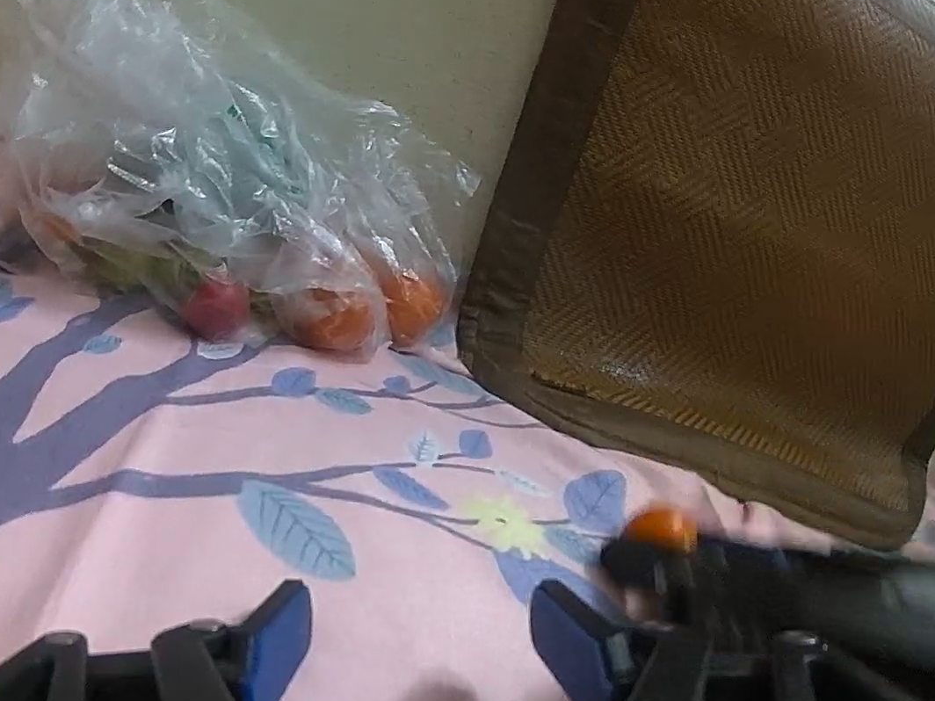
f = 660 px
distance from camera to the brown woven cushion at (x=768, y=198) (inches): 12.5
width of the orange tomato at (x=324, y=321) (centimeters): 2.7
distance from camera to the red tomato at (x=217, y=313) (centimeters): 26.0
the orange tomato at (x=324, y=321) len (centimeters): 4.4
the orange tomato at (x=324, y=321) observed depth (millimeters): 284
